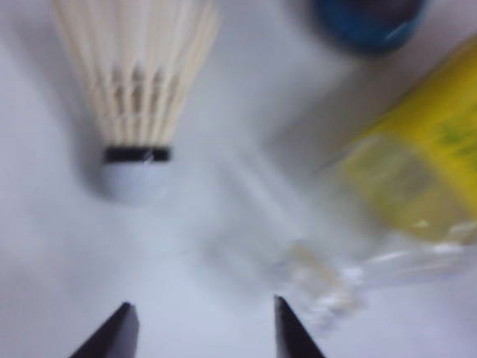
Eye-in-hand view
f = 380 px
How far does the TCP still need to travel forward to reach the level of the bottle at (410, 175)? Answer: That'd be 5.3 centimeters.
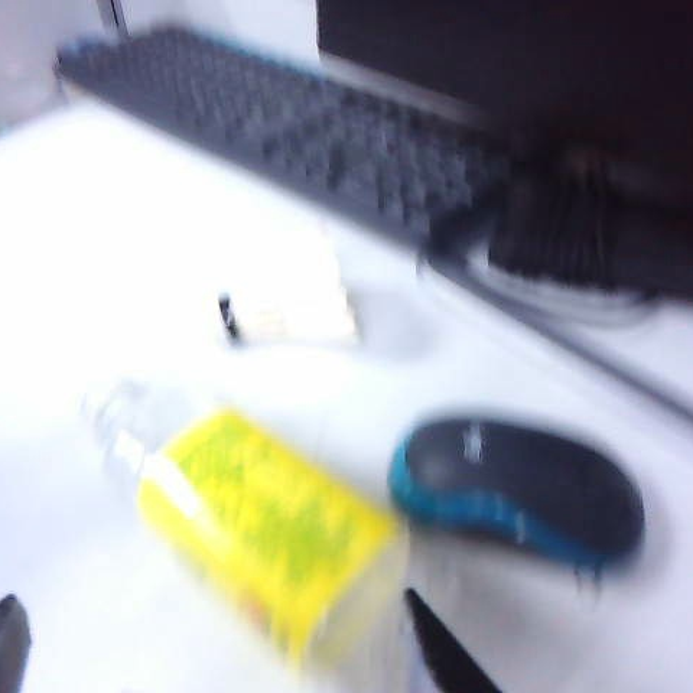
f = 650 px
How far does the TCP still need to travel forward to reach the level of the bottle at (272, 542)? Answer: That'd be 8.7 centimeters.
